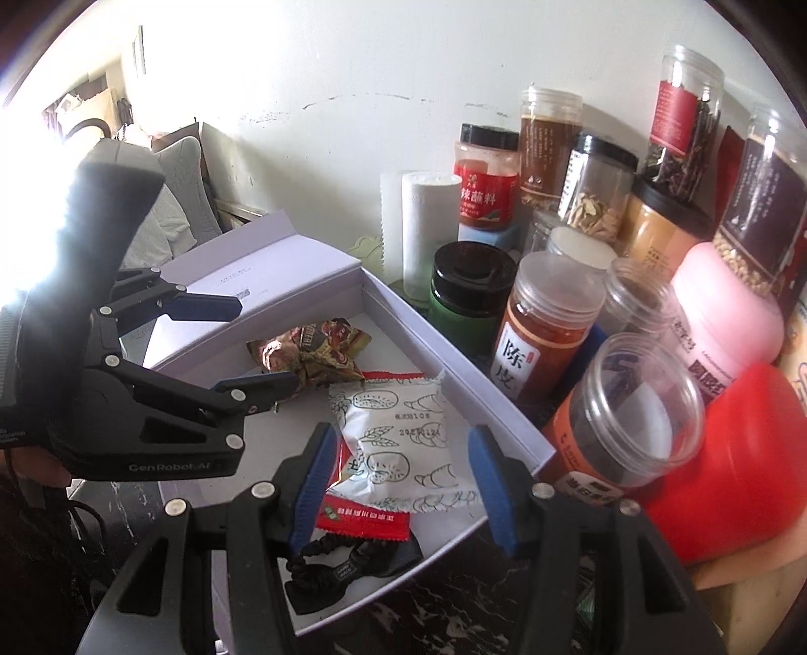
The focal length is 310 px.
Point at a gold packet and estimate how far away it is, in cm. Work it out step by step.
Location: (312, 352)
Opposite edges: (306, 324), (315, 386)
Apparent size = √((315 - 306)² + (386 - 324)²) = 63 px
Real size ≈ 4.4 cm
Depth = focal length · real size / apparent size = 310 · 4.4 / 63 = 21.7 cm
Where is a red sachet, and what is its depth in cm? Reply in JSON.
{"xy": [363, 524], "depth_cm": 17.7}
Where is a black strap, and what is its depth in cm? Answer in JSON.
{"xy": [343, 564], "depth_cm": 15.8}
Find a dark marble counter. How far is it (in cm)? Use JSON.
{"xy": [454, 604], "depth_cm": 15.0}
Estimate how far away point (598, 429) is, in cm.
13.4
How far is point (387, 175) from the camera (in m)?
0.25
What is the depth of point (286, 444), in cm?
22.4
